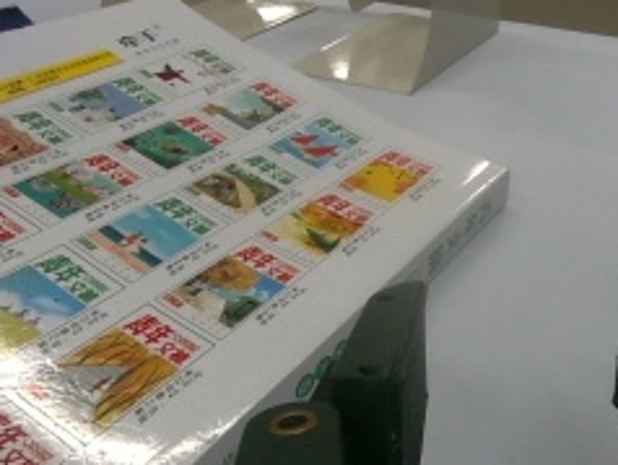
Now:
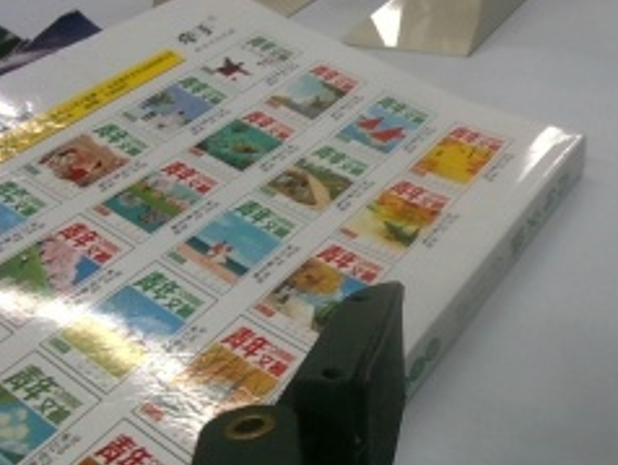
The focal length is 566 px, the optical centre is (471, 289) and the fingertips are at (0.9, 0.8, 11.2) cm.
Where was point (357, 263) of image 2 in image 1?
[274, 264]
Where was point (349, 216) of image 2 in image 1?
[272, 221]
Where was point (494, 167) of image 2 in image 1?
[420, 189]
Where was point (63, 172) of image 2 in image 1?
out of view
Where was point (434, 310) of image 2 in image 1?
[345, 314]
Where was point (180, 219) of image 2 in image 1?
[95, 208]
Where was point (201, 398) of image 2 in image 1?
[91, 380]
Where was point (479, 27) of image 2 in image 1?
[421, 70]
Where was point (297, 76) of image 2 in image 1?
[237, 89]
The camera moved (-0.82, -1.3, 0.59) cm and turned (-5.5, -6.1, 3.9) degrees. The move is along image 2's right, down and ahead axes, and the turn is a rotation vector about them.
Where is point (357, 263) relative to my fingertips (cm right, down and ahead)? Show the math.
Same point in image 1: (274, 264)
Lens distortion: small
Corrected for the turn = (274, 264) rotated by (5.5, 6.1, -3.9) degrees = (335, 222)
Disparity in y = 222 - 263 = -41 px
Pixels from centre = 222 - 289 = -67 px
Depth = (focal length * move down - pixels from centre * move ahead) / disparity = (566 * (-1.3) - (-67) * 0.59) / (-41) = (-735.8 - (-39.53)) / (-41) = -696.27 / (-41) = 17.0 cm
Right of the camera = (x - centre x) * depth / focal length = (357 - 471) * 17.0 / 566 = -3.4 cm
Down from the camera = (y - centre y) * depth / focal length = (263 - 289) * 17.0 / 566 = -0.8 cm
Offset = (right, down, depth) - fingertips = (-3.4, -0.8, 17.0) - (0.9, 0.8, 11.2) = (-4.3, -1.6, 5.8) cm
If I closed now, would that point be between the fingertips? no
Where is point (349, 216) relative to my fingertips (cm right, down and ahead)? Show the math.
Same point in image 1: (272, 221)
Lens distortion: small
Corrected for the turn = (272, 221) rotated by (5.5, 6.1, -3.9) degrees = (329, 180)
Disparity in y = 180 - 216 = -36 px
Pixels from centre = 180 - 289 = -109 px
Depth = (focal length * move down - pixels from centre * move ahead) / disparity = (566 * (-1.3) - (-109) * 0.59) / (-36) = (-735.8 - (-64.31)) / (-36) = -671.49 / (-36) = 18.7 cm
Right of the camera = (x - centre x) * depth / focal length = (349 - 471) * 18.7 / 566 = -4.0 cm
Down from the camera = (y - centre y) * depth / focal length = (216 - 289) * 18.7 / 566 = -2.4 cm
Offset = (right, down, depth) - fingertips = (-4.0, -2.4, 18.7) - (0.9, 0.8, 11.2) = (-4.9, -3.2, 7.5) cm
If I closed now, would that point be between the fingertips? no
